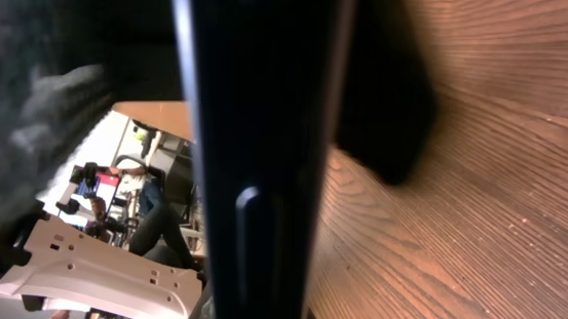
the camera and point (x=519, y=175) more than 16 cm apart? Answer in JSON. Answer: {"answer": true}
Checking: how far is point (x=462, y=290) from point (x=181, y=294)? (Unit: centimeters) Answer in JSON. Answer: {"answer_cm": 29.5}
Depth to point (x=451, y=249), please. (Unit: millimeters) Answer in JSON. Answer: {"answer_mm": 327}
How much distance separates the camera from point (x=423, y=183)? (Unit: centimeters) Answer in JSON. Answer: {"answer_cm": 37.9}
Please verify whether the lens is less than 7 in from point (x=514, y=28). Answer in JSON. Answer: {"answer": false}
